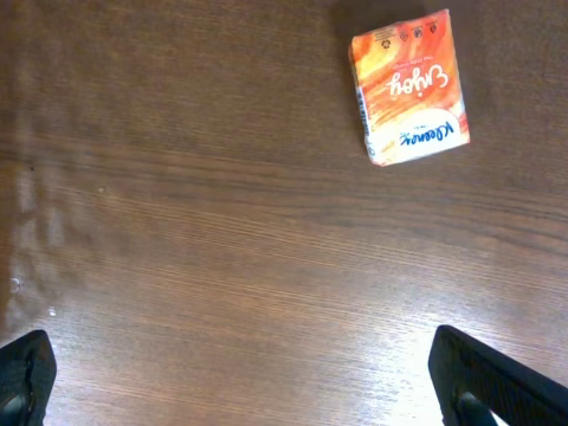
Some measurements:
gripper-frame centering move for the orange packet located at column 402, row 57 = right by 8.7 centimeters, up by 5.7 centimeters
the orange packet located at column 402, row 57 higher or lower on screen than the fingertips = higher
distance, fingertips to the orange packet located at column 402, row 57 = 18.9 centimeters
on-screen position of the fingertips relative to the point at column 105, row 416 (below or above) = above
